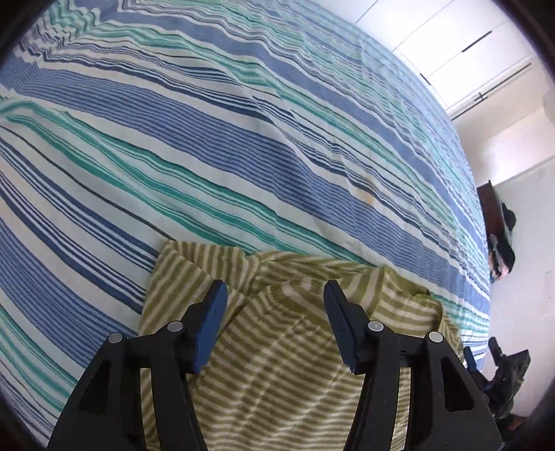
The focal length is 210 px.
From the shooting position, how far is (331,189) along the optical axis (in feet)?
0.676

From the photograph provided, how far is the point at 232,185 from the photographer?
0.166 m

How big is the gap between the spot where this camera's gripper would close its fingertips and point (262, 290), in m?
0.019

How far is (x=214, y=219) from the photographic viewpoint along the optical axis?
0.492 ft

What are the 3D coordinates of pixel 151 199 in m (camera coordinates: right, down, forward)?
(-0.087, -0.021, 0.133)

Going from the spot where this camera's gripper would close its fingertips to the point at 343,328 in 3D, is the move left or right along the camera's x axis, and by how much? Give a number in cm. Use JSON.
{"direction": "right", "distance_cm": 3.0}

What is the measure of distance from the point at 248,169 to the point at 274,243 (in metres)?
0.066

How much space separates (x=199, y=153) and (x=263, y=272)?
108mm

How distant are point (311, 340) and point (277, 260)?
69 millimetres

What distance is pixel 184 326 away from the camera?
0.073 m

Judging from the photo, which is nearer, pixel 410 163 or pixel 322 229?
pixel 322 229

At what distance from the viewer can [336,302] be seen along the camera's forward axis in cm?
9.5

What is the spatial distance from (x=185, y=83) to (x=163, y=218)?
15.0 centimetres

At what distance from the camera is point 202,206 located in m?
0.149

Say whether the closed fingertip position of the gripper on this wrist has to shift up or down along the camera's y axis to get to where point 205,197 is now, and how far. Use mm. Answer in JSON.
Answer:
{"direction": "up", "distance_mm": 59}

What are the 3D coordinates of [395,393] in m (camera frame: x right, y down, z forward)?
(0.035, 0.047, 0.041)

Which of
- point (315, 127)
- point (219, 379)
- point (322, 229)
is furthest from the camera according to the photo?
point (315, 127)

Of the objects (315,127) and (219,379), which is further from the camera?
(315,127)

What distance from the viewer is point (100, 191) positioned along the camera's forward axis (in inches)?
4.55

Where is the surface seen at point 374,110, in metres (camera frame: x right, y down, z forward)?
(0.178, -0.213, 0.313)

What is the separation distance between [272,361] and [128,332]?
10.1 cm

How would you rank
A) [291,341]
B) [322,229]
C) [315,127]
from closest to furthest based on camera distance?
[291,341], [322,229], [315,127]

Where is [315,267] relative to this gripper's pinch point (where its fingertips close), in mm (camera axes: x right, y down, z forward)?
(33, -4, 39)

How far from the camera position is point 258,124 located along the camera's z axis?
191 millimetres

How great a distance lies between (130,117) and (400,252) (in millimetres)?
318

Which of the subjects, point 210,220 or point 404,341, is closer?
point 404,341

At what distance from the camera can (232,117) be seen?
0.599ft
